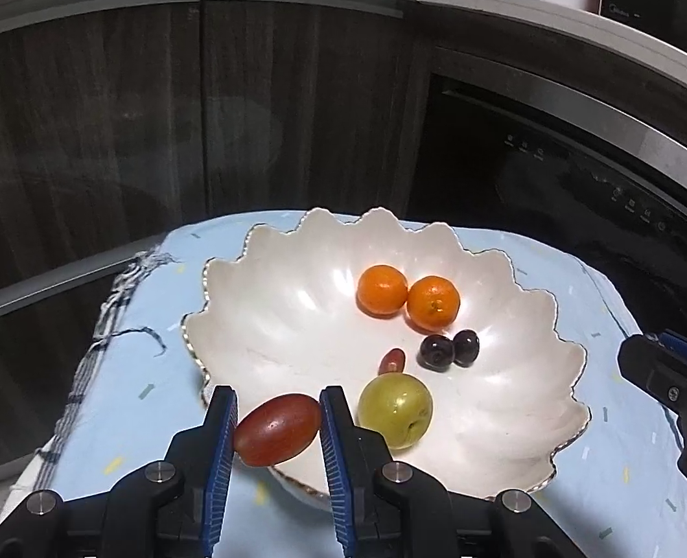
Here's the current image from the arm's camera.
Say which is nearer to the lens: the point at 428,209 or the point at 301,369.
The point at 301,369
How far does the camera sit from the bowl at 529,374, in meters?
Approx. 0.290 m
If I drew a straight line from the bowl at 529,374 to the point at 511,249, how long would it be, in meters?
Approx. 0.244 m
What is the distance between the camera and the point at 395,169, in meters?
Approx. 0.770 m
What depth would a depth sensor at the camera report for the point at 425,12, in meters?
Approx. 0.576 m
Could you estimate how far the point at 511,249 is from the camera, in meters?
Approx. 0.494 m
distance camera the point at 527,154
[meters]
Approx. 0.556 m
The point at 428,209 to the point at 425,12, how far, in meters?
Approx. 0.374 m
